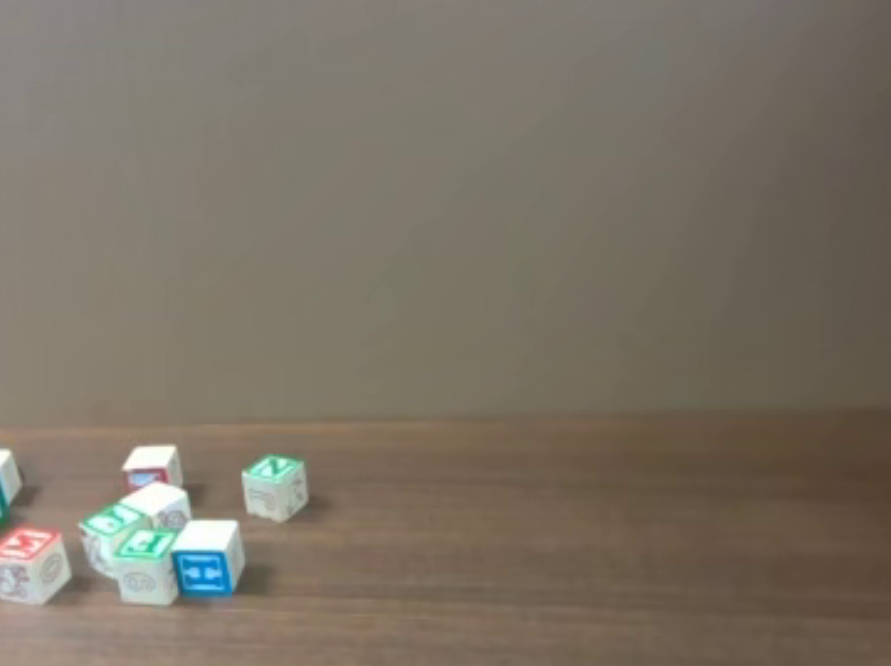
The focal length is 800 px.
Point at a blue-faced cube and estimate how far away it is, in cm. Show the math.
Location: (211, 556)
Edge pixels: (208, 521), (208, 595)
Apparent span = 595 - 521 = 74 px
Actual span ≈ 4.0 cm
Depth = focal length × actual span / apparent span = 800 × 4.0 / 74 = 43.2 cm
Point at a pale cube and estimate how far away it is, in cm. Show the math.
Location: (30, 563)
Edge pixels: (18, 530), (42, 602)
Apparent span = √((42 - 18)² + (602 - 530)²) = 76 px
Actual span ≈ 4.4 cm
Depth = focal length × actual span / apparent span = 800 × 4.4 / 76 = 46.3 cm
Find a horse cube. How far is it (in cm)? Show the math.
Location: (277, 477)
Edge pixels: (245, 489), (307, 489)
Apparent span = 307 - 245 = 62 px
Actual span ≈ 3.9 cm
Depth = focal length × actual span / apparent span = 800 × 3.9 / 62 = 50.3 cm
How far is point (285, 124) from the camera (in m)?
0.546
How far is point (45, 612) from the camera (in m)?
0.438
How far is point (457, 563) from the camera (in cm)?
45.0
